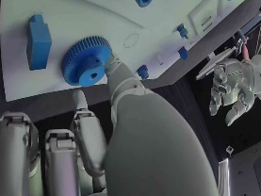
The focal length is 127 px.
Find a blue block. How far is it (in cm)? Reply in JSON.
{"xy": [39, 39], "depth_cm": 6.4}
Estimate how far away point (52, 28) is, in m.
0.086
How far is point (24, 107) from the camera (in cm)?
15.8
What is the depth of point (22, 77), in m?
0.108
